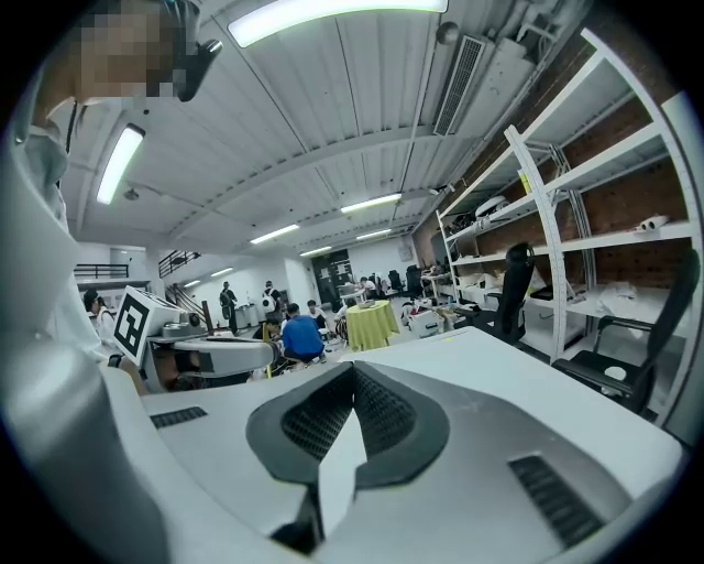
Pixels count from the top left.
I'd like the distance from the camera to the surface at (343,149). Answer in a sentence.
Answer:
Along the camera's viewing axis, the surface at (343,149) is 182.4 cm out.
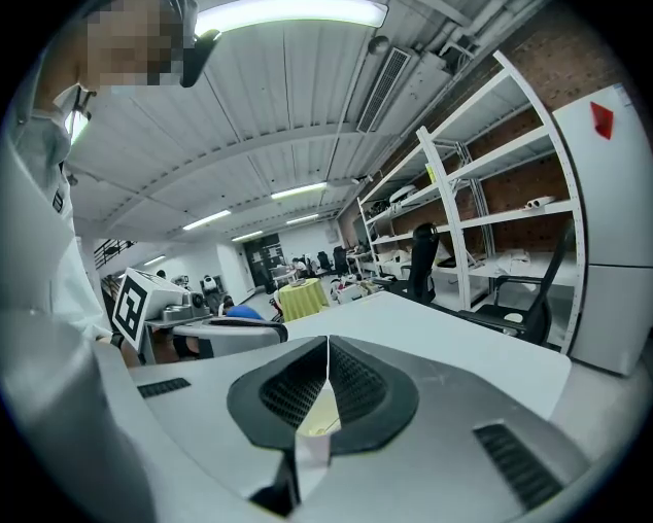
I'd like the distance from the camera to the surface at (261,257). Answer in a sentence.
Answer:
Along the camera's viewing axis, the surface at (261,257) is 501.3 cm out.
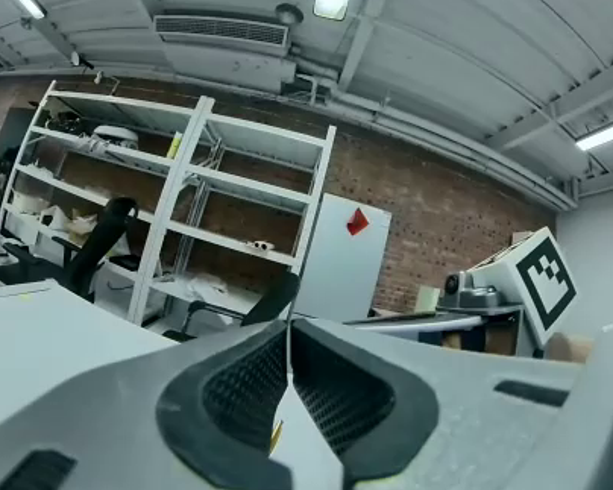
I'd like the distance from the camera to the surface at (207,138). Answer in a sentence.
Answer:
Along the camera's viewing axis, the surface at (207,138) is 193.0 cm out.
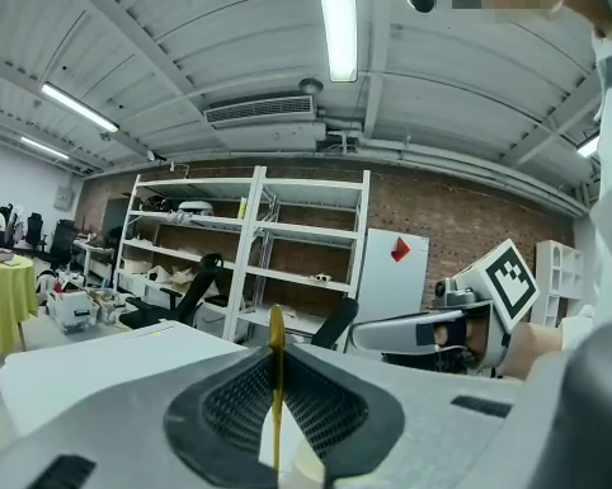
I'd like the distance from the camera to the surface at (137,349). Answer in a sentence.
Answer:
Along the camera's viewing axis, the surface at (137,349) is 38.5 cm out.
